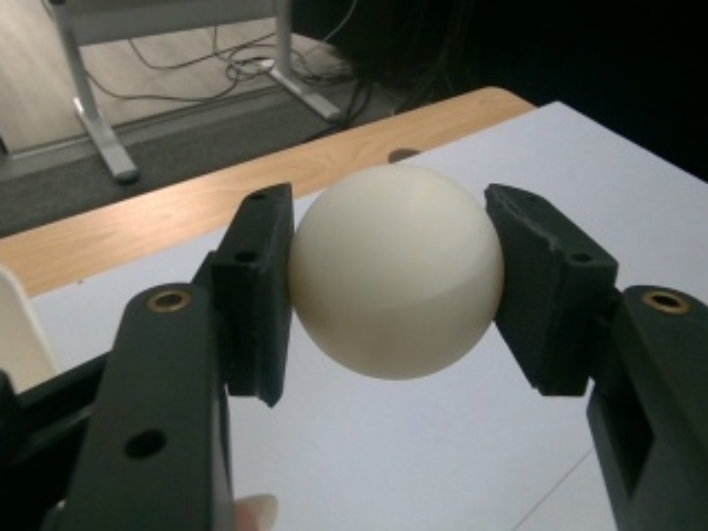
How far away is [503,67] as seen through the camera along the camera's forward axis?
1.510m

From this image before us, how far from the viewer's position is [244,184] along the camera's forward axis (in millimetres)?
487

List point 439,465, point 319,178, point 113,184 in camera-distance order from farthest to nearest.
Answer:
point 113,184 → point 319,178 → point 439,465

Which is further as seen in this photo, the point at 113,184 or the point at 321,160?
the point at 113,184

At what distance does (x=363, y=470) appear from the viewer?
27.4 cm

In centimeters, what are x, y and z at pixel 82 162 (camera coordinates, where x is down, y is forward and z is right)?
(-32.9, 153.5, -86.7)

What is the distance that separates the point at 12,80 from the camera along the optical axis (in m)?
1.845

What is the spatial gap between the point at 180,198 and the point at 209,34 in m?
2.221

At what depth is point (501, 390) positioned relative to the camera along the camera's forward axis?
319mm

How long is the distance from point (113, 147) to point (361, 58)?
104.2 centimetres

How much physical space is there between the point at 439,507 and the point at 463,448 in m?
0.040

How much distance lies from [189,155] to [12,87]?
819 millimetres

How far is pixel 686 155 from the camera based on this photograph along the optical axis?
3.460 ft

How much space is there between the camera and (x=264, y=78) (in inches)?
81.66

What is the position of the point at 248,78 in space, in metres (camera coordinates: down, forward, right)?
(-0.803, 2.060, -0.451)

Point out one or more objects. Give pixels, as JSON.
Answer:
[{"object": "cream-white ball", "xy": [397, 271]}]

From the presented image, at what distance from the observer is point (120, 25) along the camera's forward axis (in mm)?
1520

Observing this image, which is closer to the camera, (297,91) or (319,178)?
(319,178)
